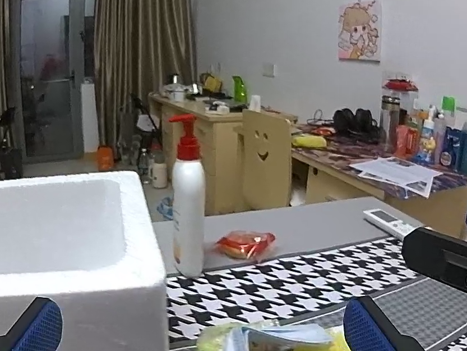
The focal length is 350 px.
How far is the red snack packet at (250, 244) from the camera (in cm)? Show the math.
Real size ~ 7.4 cm
Endpoints: (216, 243), (269, 246)
Apparent size = sqrt((269 - 216)**2 + (246 - 243)**2) = 53 px
Depth = focal length * real size / apparent size = 350 * 7.4 / 53 = 48.9 cm
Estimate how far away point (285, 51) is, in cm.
206.5
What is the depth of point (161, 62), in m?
3.640
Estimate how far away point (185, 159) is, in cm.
40.2
